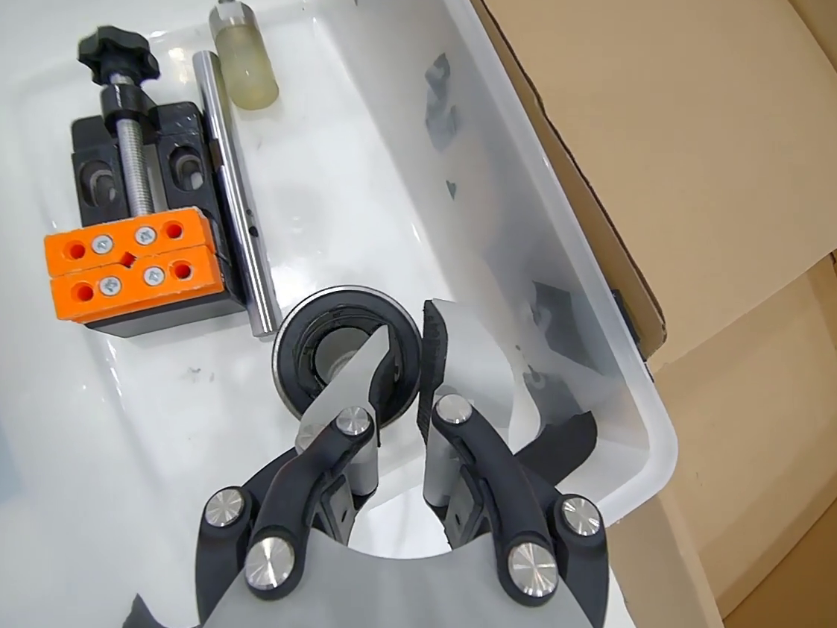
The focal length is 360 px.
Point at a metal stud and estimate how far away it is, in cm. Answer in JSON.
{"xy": [244, 69], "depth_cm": 18.1}
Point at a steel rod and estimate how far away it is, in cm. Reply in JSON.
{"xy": [232, 192], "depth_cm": 17.9}
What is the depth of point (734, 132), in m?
0.191
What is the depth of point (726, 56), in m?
0.202
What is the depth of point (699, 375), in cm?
23.3
